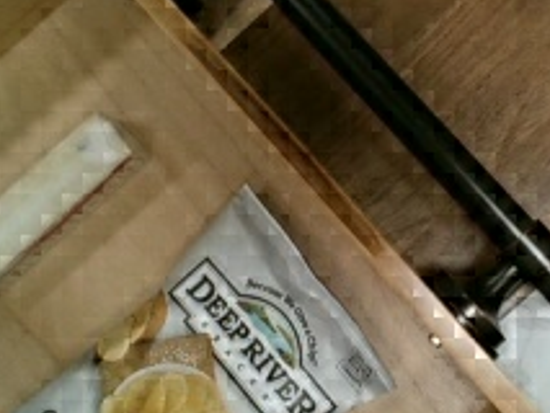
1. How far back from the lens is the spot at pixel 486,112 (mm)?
That's 434 millimetres.
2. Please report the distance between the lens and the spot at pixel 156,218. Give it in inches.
That's 18 inches.
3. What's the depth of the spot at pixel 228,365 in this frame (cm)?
It's 41 centimetres away.
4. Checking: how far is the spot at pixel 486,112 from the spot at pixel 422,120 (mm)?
I'd say 80 millimetres.
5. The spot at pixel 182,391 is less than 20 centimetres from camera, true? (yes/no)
no
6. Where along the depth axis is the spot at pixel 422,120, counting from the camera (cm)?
About 37 centimetres from the camera.
